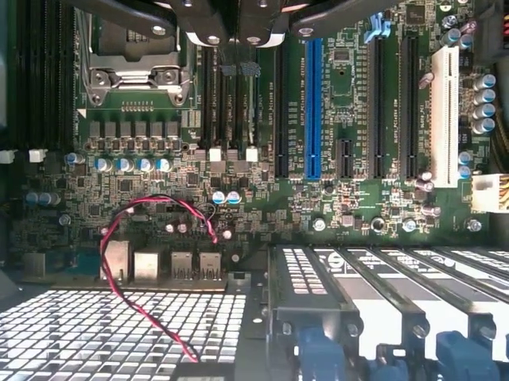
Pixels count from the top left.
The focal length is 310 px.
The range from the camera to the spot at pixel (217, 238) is 20.9 centimetres.
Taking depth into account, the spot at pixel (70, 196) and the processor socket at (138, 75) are 9.5 centimetres apart.
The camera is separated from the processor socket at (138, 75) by 20.4 centimetres.
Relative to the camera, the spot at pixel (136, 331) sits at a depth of 12.5 centimetres.
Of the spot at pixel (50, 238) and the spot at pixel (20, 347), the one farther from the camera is the spot at pixel (50, 238).
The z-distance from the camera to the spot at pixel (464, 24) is 19.5 centimetres.
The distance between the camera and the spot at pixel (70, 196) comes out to 21.3 centimetres.
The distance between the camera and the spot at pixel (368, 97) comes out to 20.5 centimetres.
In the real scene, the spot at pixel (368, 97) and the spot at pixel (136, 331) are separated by 18.8 centimetres, point to point.
